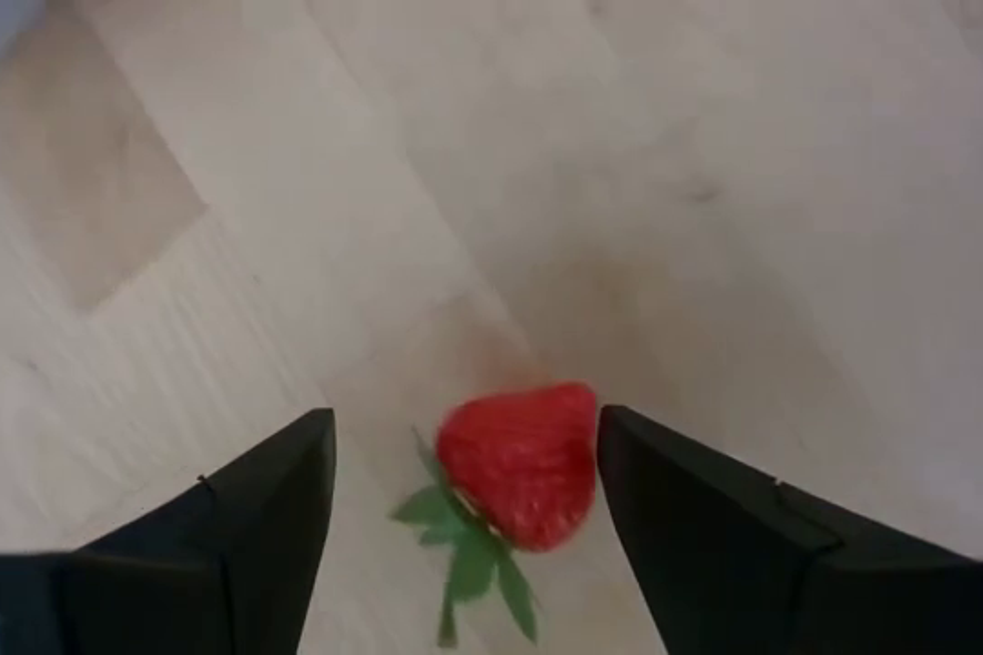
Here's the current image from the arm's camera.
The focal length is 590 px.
Question: How far must I translate sideways so my jaws align with the red strawberry at [517, 437] (meters)?
Answer: right 0.009

